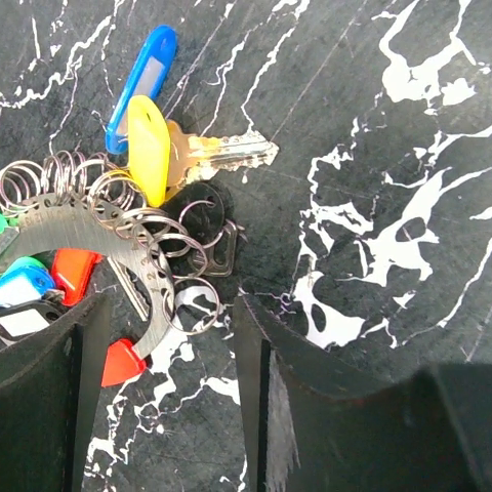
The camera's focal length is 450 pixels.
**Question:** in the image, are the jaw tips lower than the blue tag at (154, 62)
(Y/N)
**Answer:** Y.

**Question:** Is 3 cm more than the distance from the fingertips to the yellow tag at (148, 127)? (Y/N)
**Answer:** N.

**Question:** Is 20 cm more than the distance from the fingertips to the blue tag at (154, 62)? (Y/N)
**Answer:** Y.

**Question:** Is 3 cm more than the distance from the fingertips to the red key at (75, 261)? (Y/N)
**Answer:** N.

